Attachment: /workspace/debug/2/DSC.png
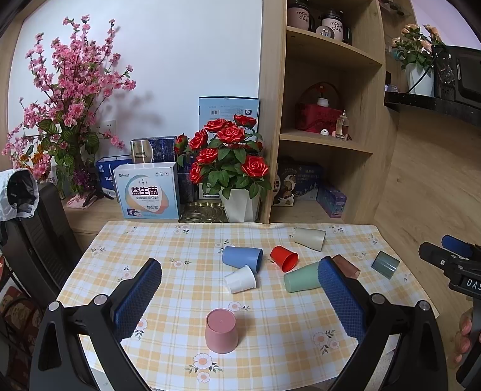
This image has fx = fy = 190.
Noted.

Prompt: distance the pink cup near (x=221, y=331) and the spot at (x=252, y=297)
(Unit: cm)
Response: 19.0

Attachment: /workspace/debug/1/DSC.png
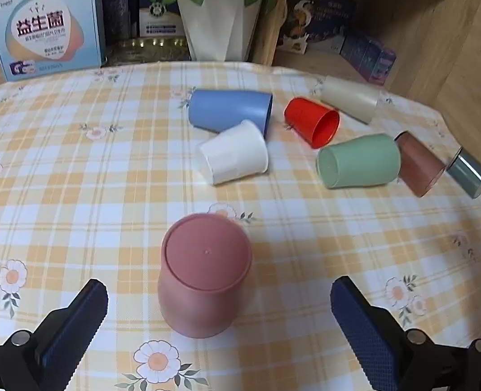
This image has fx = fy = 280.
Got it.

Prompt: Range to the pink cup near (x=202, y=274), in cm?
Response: 14.5

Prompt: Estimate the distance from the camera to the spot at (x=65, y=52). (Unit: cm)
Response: 46.2

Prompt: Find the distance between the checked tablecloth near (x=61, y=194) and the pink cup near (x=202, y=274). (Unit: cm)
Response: 22.9

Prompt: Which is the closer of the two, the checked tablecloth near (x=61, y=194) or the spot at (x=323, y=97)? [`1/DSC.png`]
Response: checked tablecloth near (x=61, y=194)

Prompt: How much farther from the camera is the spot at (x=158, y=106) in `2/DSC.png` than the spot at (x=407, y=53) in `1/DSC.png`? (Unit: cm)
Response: 25.5

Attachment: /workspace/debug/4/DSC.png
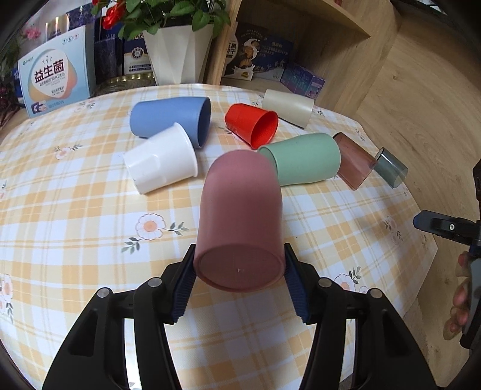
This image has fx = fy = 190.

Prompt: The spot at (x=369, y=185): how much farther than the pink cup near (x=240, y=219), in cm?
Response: 22.0

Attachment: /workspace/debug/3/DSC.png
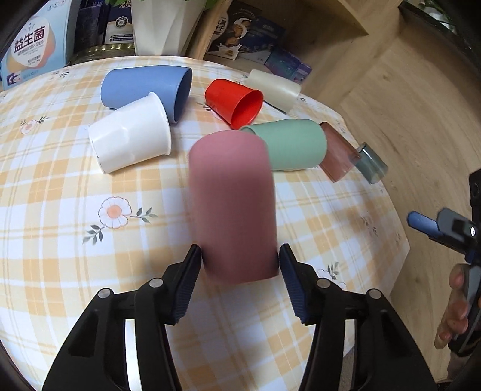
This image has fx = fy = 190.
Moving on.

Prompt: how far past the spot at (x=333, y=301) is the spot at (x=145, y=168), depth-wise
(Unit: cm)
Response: 9.9

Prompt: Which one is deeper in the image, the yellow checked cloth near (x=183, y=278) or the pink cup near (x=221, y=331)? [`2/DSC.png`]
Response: yellow checked cloth

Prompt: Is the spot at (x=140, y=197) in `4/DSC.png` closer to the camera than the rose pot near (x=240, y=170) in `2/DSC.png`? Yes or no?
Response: Yes

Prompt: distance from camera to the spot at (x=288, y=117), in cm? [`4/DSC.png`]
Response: 35.1

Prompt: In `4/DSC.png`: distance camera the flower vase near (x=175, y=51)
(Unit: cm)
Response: 28.0

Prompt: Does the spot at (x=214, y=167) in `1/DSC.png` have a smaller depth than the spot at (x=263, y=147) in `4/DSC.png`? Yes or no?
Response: No

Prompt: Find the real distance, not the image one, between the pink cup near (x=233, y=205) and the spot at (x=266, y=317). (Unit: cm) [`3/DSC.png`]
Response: 10.8

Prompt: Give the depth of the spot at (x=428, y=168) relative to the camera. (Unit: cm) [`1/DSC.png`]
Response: 34.4

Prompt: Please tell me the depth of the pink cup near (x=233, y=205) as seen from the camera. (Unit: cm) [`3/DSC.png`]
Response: 11.3

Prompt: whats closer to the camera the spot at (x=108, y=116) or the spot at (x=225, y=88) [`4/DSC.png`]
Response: spot at (x=108, y=116)

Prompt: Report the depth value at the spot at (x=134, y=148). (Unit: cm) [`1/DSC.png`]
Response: 33.5

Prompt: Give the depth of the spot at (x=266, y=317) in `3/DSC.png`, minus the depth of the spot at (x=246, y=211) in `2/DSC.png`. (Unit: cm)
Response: -56.8

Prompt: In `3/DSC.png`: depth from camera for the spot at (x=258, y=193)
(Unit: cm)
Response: 11.8

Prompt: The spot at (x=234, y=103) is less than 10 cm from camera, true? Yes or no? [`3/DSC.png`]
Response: No

